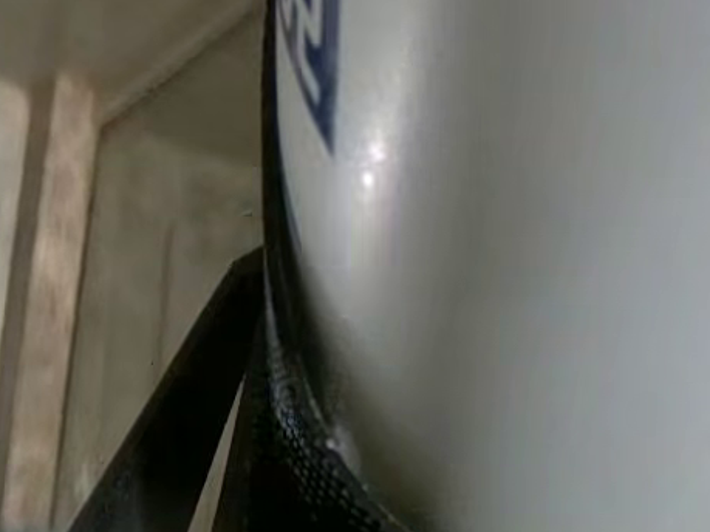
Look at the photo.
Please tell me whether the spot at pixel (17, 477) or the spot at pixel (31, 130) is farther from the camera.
The spot at pixel (31, 130) is more distant.

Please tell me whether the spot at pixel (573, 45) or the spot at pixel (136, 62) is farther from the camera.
The spot at pixel (136, 62) is more distant.

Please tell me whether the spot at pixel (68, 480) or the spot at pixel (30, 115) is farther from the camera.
The spot at pixel (30, 115) is more distant.

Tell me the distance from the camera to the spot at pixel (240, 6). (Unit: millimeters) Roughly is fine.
The camera is 849mm from the spot at pixel (240, 6).

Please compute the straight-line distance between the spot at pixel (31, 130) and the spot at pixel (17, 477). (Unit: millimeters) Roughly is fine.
approx 349mm

